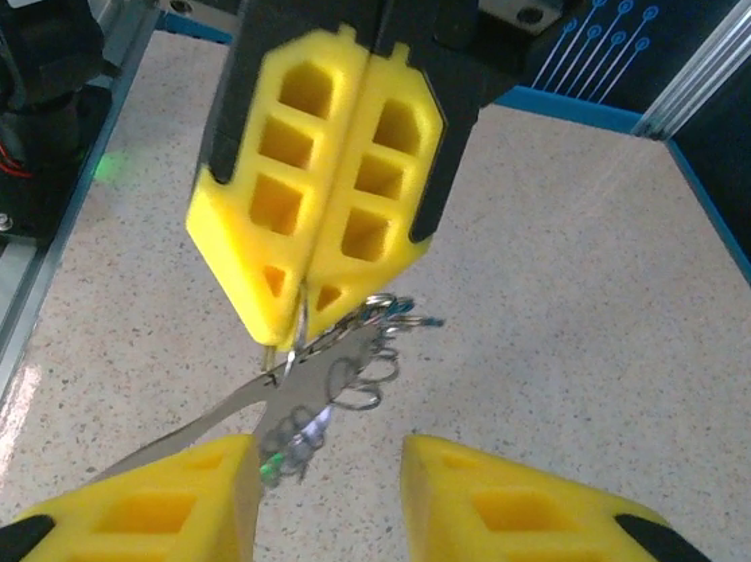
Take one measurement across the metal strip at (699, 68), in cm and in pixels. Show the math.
Actual size ≈ 5.4 cm
Opposite edges: (689, 59), (720, 85)
Apparent size = √((720 - 689)² + (85 - 59)²) = 40 px
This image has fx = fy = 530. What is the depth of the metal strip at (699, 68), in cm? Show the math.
Depth = focal length × actual size / apparent size = 530 × 5.4 / 40 = 71.5 cm
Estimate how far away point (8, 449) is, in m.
0.318
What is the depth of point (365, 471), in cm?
36.1
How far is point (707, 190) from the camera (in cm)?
71.3
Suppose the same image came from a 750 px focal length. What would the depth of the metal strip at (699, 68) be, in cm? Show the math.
Depth = focal length × actual size / apparent size = 750 × 5.4 / 40 = 101.3 cm
